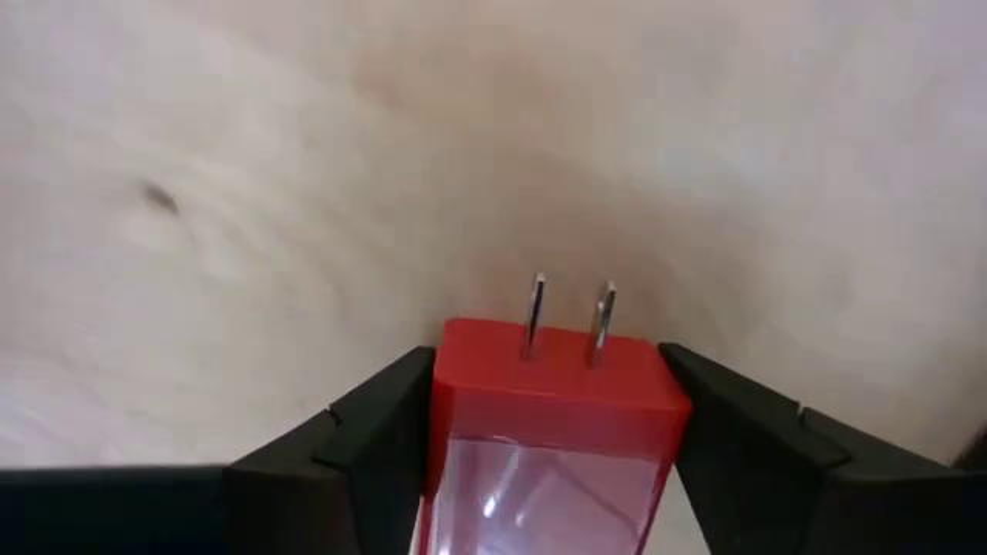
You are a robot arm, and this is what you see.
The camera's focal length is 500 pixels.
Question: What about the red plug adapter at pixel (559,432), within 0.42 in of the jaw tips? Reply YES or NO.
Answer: NO

